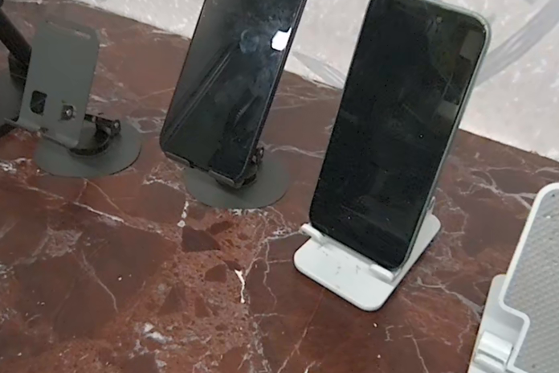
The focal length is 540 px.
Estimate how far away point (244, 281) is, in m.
0.352
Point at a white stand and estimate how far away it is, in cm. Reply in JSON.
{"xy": [358, 279], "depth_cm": 34.9}
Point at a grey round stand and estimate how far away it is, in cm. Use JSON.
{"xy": [267, 189], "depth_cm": 42.9}
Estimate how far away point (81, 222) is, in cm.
38.2
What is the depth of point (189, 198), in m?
0.413
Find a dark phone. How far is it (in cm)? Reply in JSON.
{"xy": [422, 41], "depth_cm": 29.9}
